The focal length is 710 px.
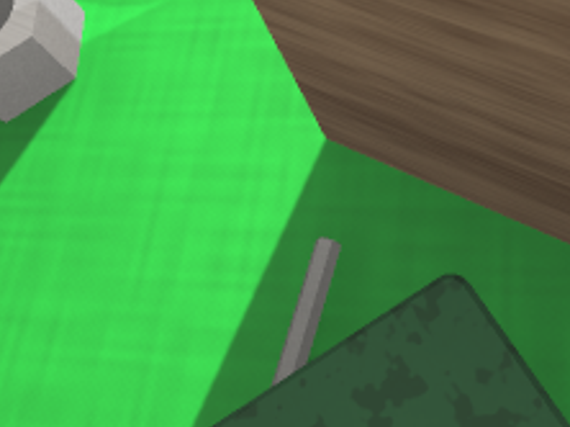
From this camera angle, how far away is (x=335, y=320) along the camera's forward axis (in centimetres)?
12.8

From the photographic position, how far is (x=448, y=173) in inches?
4.81

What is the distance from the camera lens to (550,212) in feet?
0.368

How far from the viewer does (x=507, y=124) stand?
93 millimetres

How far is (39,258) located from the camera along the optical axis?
152mm

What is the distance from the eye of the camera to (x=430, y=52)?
0.087 meters

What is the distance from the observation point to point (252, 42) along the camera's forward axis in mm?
156
